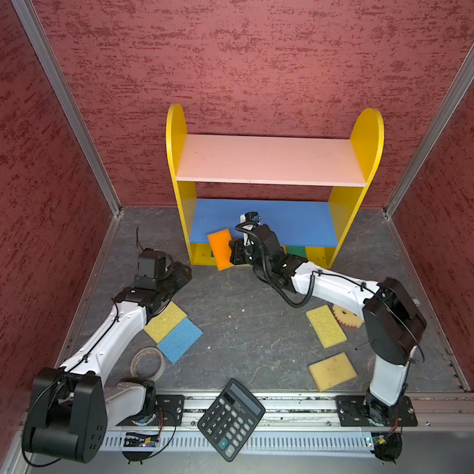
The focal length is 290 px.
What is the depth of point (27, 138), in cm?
75.2
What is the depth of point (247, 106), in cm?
92.0
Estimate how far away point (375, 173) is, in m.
0.71
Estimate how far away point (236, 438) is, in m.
0.69
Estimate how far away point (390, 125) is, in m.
0.98
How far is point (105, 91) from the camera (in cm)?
89.6
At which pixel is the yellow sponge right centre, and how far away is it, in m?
(322, 321), 0.903 m
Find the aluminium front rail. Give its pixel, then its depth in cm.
(455, 433), 76.5 cm
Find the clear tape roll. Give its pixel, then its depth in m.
(148, 363), 0.829 m
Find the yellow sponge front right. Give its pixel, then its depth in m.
(328, 373), 0.806 m
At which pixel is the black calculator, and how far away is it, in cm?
(228, 424), 71.3 cm
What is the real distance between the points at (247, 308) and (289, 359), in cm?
20.3
